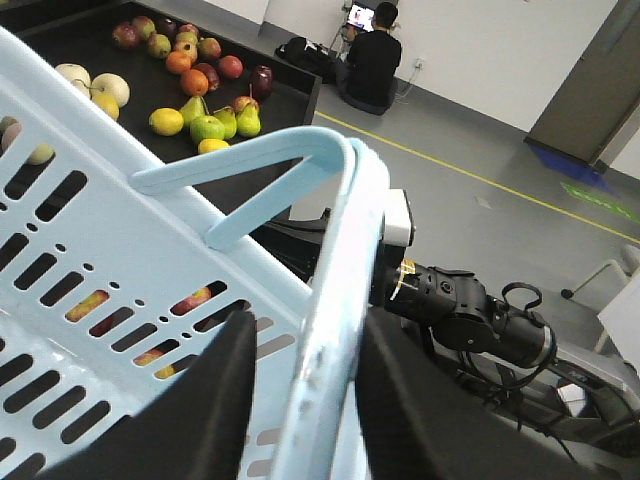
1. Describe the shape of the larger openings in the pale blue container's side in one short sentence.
They are elongated slots with rounded ends.
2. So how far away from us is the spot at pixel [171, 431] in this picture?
7.0 cm.
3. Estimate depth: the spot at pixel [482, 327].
48.7 cm.
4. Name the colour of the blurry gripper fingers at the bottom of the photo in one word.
Black
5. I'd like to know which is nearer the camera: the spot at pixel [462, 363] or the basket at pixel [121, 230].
The basket at pixel [121, 230].
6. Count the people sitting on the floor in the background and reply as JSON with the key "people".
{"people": 1}
